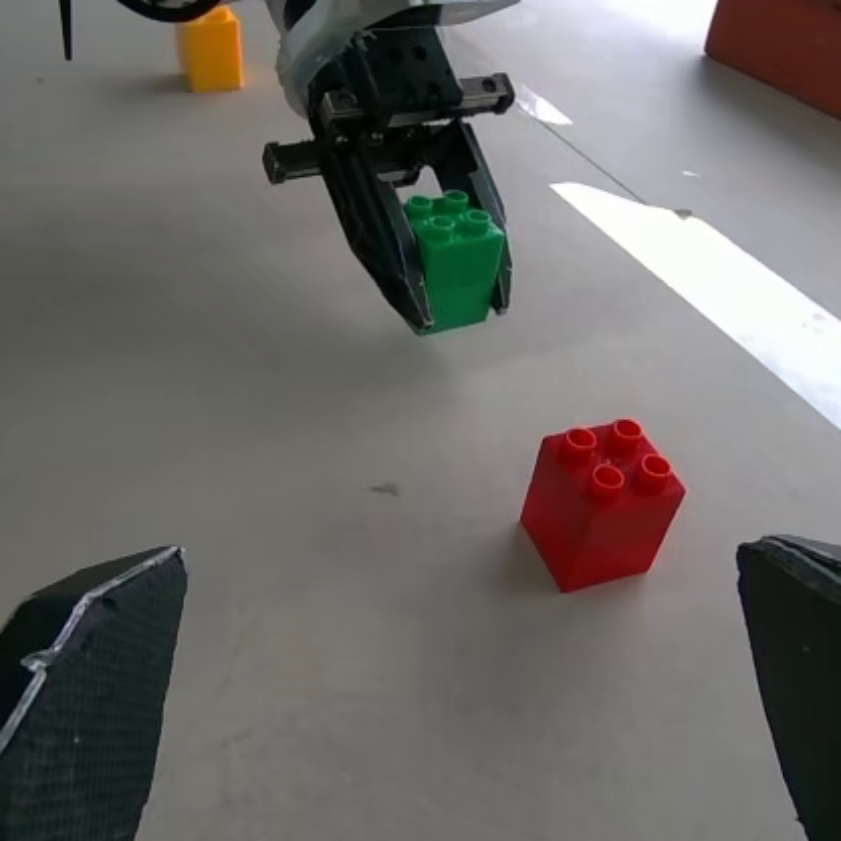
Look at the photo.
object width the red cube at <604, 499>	4.8 centimeters
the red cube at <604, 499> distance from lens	21.0 centimeters
